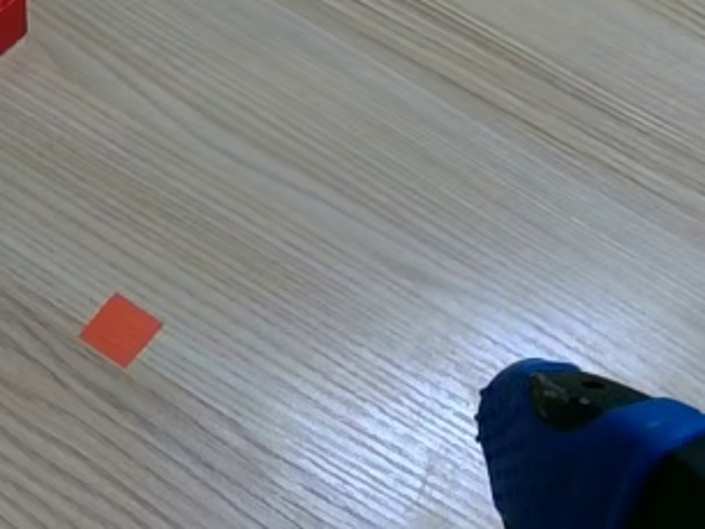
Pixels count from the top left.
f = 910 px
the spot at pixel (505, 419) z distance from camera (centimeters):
10.9
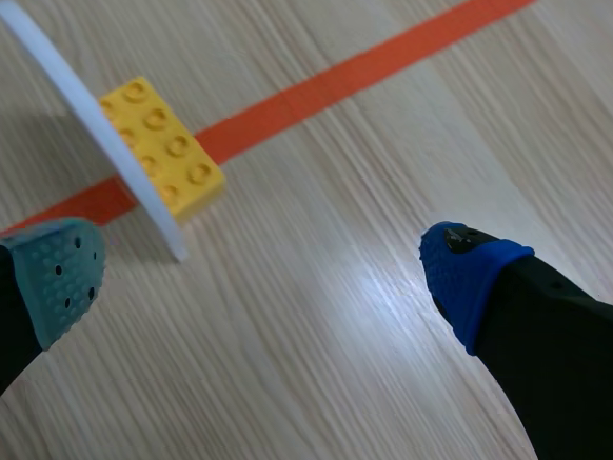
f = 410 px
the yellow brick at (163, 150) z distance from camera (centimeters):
17.3
